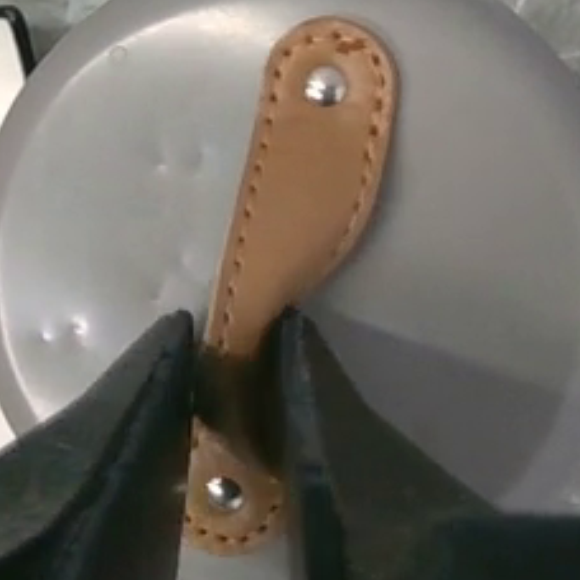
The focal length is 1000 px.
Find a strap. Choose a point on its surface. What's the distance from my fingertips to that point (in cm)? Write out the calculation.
Where the fingertips would meet: pixel (232, 337), depth ~ 14.9 cm
Strap: pixel (314, 166), depth ~ 14.0 cm
Ahead = object depth - fingertip depth = 14.0 - 14.9 = -0.9 cm
Right of the fingertips ~ 1.2 cm
Down from the fingertips ~ -2.5 cm
Total distance = sqrt(ahead**2 + right**2 + down**2) = sqrt((-0.9)**2 + 1.2**2 + (-2.5)**2) = 2.9 cm
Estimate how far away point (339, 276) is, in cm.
14.6
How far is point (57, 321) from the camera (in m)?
0.158
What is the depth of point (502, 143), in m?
0.142
